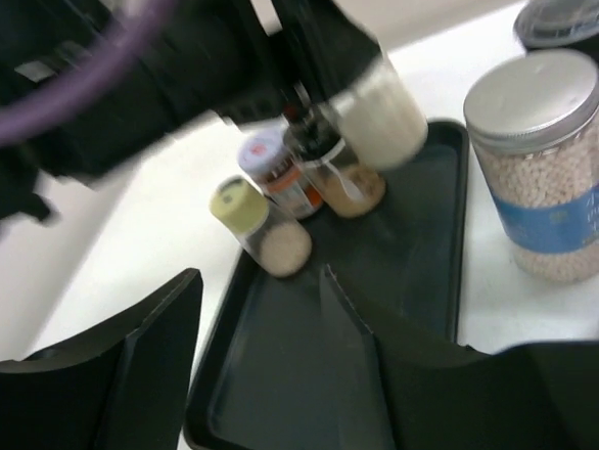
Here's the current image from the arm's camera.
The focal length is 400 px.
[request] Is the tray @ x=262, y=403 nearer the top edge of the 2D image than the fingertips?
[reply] No.
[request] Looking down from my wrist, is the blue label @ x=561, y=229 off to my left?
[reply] No.
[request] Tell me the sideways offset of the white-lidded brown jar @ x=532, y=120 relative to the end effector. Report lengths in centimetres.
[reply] Right by 13 centimetres.
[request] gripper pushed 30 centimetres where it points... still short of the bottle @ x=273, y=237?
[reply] No.
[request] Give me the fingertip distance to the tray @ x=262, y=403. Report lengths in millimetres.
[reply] 251 millimetres.
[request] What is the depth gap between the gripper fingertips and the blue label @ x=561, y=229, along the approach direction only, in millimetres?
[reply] 63 millimetres.
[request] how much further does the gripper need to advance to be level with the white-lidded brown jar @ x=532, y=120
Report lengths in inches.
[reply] 3 inches.
